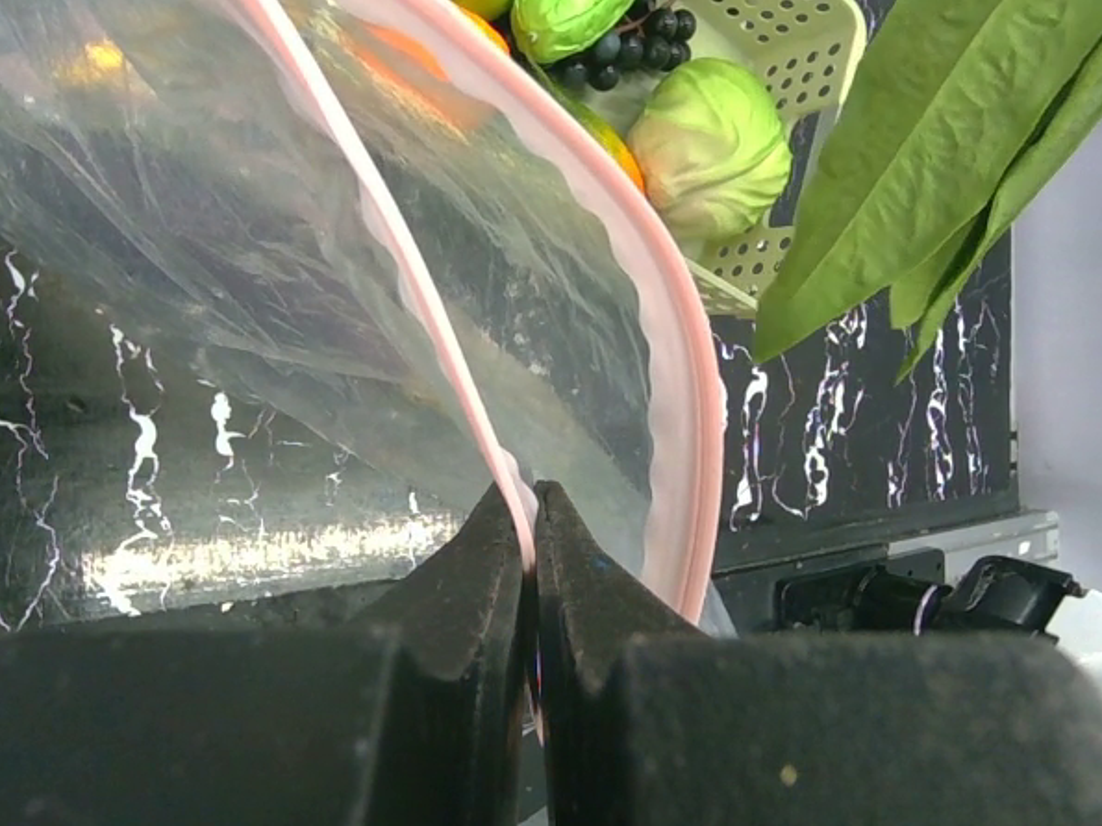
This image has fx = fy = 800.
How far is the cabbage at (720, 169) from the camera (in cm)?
44.7
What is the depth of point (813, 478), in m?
0.59
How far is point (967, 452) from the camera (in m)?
0.70
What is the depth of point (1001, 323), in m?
0.73
